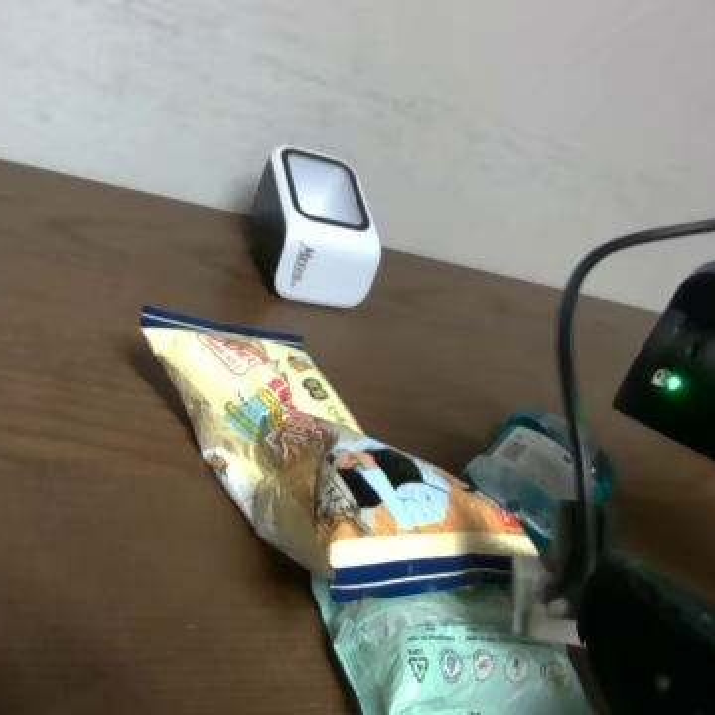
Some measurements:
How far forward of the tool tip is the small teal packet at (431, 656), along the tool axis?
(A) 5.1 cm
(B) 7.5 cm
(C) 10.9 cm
C

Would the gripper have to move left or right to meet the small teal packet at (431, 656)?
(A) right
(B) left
A

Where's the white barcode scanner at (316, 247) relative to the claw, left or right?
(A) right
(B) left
A

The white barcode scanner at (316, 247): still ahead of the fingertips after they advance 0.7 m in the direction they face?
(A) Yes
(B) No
B

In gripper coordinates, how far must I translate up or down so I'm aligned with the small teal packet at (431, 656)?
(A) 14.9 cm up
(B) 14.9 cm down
B

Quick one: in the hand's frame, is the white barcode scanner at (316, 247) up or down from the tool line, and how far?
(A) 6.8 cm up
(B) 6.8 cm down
B

